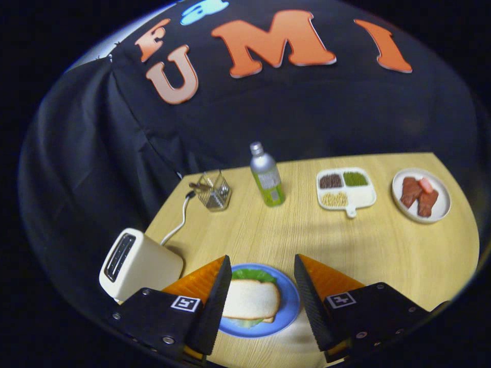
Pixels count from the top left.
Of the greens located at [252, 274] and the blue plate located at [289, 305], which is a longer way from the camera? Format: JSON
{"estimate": "greens"}
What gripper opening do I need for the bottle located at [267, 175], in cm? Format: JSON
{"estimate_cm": 5.9}
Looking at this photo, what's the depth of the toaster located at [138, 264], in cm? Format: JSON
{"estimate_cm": 24.3}
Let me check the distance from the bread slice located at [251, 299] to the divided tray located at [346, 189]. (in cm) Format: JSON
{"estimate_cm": 38.6}
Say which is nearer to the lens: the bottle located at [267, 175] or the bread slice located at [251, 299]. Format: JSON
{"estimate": "bread slice"}
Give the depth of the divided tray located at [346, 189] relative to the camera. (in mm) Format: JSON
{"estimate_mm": 422}
